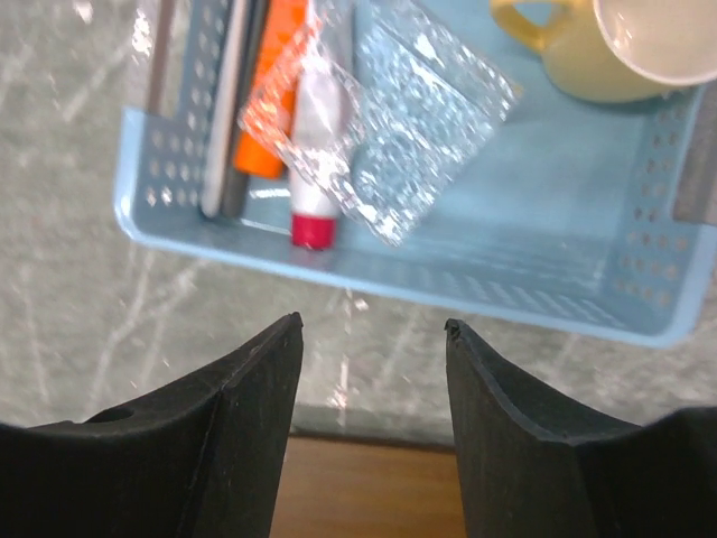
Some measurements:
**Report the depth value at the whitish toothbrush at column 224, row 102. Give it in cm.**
About 29.8 centimeters from the camera.

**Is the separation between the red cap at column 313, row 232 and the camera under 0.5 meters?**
yes

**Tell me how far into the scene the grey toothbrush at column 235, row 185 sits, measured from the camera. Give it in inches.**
Somewhere near 12.4 inches.

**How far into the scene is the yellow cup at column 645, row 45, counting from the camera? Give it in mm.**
Somewhere near 276 millimeters.

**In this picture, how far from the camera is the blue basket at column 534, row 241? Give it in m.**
That's 0.311 meters.

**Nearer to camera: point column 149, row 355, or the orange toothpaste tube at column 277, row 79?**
the orange toothpaste tube at column 277, row 79

